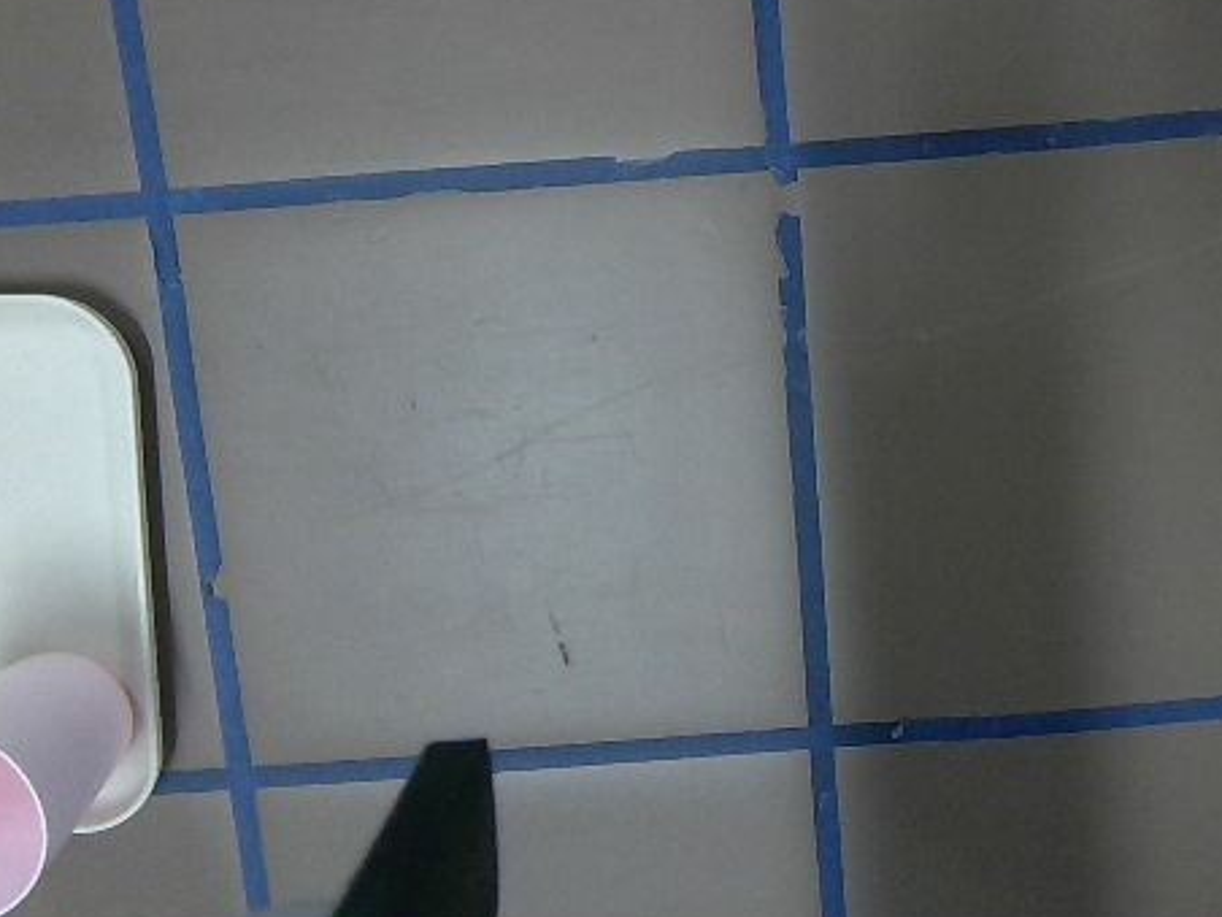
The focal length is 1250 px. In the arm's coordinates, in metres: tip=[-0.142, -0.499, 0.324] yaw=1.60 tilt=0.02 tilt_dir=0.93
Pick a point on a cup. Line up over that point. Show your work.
Cup: pixel (36, 750)
Where the gripper would land: (799, 351)
Gap right in the picture ≈ -0.273 m
Gap up in the picture ≈ -0.126 m
Picture right, in the arm's axes = (cos(yaw), sin(yaw)) = (cos(1.60), sin(1.60)) = (-0.029, 1.000)
Picture up, in the arm's axes = (-sin(yaw), cos(yaw)) = (-1.000, -0.029)
Move = gap right × picture right + gap up × picture up = -0.273 × (-0.029, 1.000) + (-0.126) × (-1.000, -0.029) = (0.134, -0.269) m
Target = tip + move = (-0.142, -0.499) + (0.134, -0.269) = (-0.008, -0.768) m
Distance to move = √(0.134² + (-0.269)²) = 0.301 m
Lined up before the move (within 0.02 m)? 0.301 ≥ 0.02, so no
